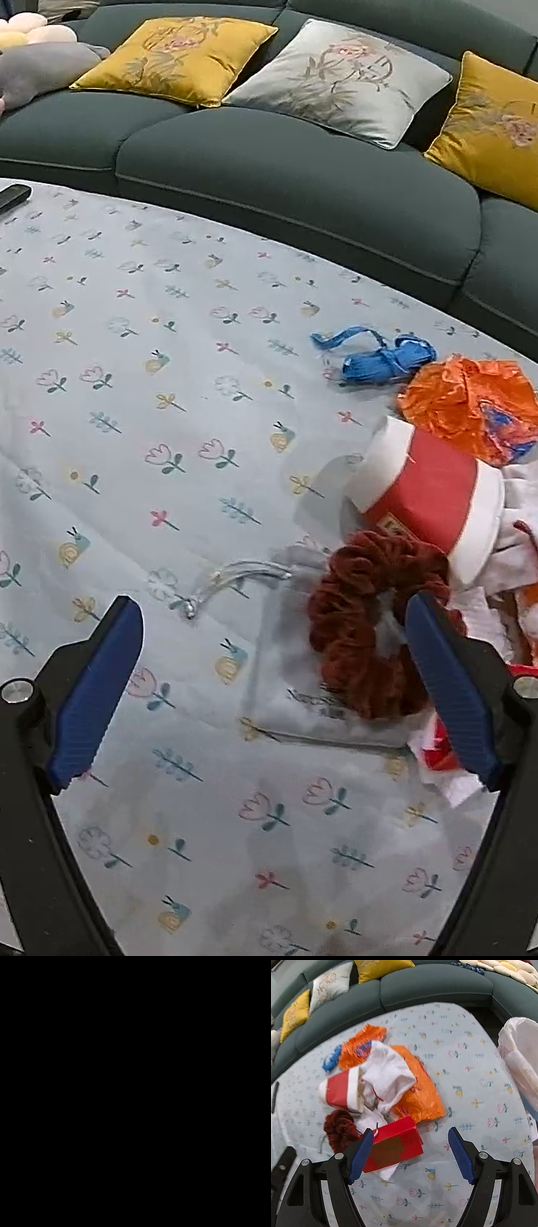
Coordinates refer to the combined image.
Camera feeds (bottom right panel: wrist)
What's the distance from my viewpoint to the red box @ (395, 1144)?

Seen from the camera, the red box @ (395, 1144) lies at a depth of 13.8 centimeters.

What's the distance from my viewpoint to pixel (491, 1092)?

Seen from the camera, pixel (491, 1092) lies at a depth of 17.3 centimeters.

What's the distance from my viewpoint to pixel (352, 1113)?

Seen from the camera, pixel (352, 1113) lies at a depth of 20.3 centimeters.

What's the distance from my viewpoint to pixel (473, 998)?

Seen from the camera, pixel (473, 998) lies at a depth of 52.6 centimeters.

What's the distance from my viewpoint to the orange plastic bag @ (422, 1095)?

Seen from the camera, the orange plastic bag @ (422, 1095) lies at a depth of 16.9 centimeters.

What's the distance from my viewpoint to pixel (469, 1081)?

Seen from the camera, pixel (469, 1081) lies at a depth of 19.0 centimeters.

